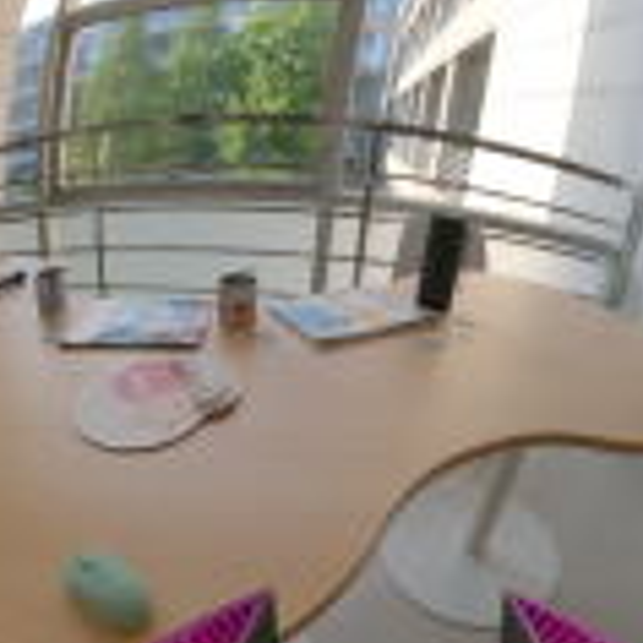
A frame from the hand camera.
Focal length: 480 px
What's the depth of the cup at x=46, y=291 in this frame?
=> Roughly 893 millimetres
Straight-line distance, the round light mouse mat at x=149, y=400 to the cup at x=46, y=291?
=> Roughly 470 millimetres
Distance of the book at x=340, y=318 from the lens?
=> Roughly 910 millimetres
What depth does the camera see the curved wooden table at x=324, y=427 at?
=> Roughly 612 millimetres
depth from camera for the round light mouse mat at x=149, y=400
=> Roughly 638 millimetres
